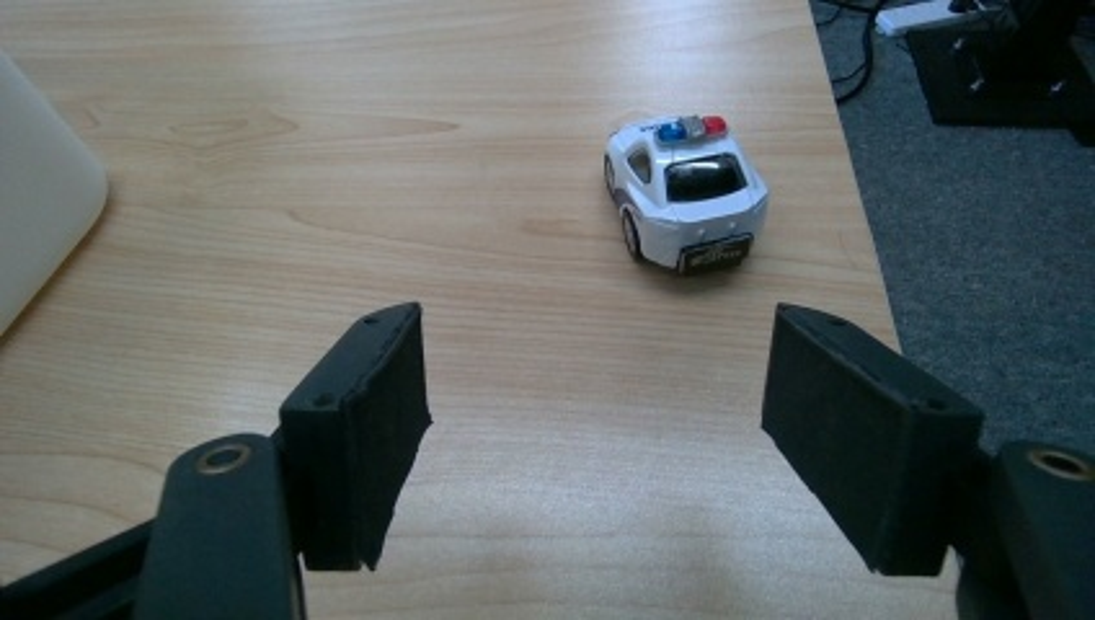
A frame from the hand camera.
**width of the toy police car at (683, 179)? (Unit: mm)**
44 millimetres

**Estimate the distance from the camera to the toy police car at (683, 179). (Unit: mm)**
164 millimetres

